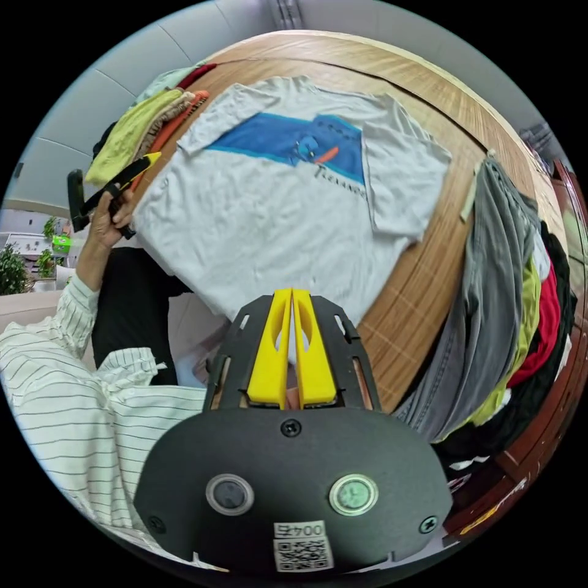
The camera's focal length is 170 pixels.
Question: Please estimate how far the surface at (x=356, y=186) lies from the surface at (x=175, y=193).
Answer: 14 inches

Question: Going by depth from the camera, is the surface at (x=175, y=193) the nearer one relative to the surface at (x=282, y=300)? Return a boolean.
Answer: false

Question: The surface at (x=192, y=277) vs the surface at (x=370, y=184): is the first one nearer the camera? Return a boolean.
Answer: false

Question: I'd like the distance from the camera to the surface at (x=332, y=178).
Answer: Looks like 10 inches.

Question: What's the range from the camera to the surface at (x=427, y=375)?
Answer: It's roughly 9 inches from the lens.

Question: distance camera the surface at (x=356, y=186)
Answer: Roughly 9 inches from the viewpoint.

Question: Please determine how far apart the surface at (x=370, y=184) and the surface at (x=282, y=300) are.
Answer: Approximately 10 inches.

